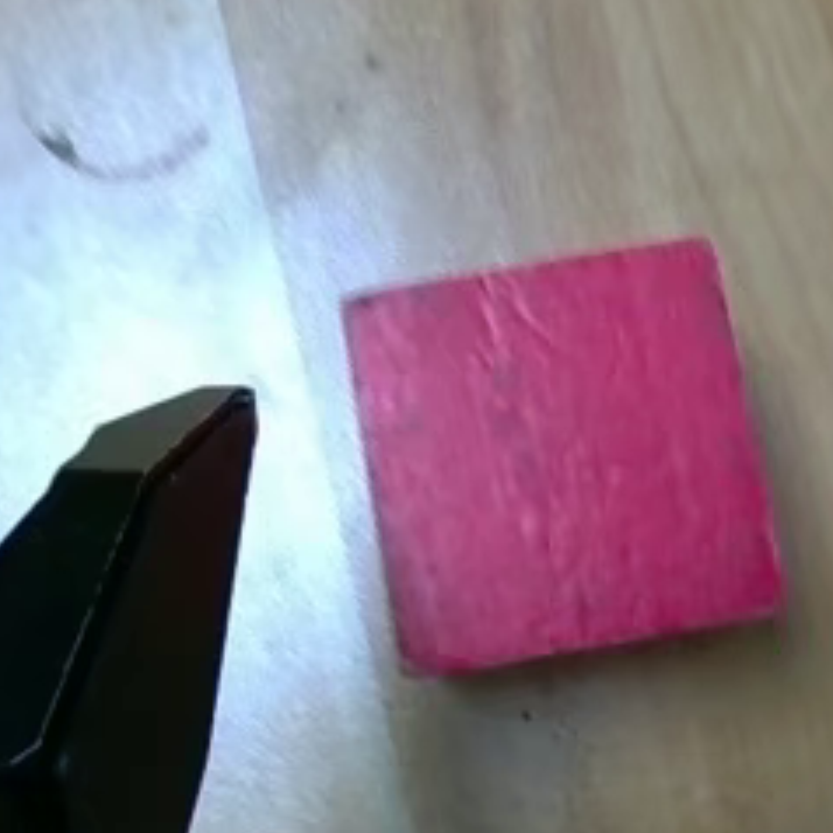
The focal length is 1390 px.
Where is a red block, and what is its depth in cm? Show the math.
Location: (565, 456)
Edges: (531, 265), (598, 648)
Apparent span = √((598 - 531)² + (648 - 265)²) = 389 px
Actual span ≈ 4.0 cm
Distance from the camera = focal length · actual span / apparent span = 1390 · 4.0 / 389 = 14.3 cm
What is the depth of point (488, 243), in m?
0.181
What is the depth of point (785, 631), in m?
0.170
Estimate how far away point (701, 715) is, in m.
0.168
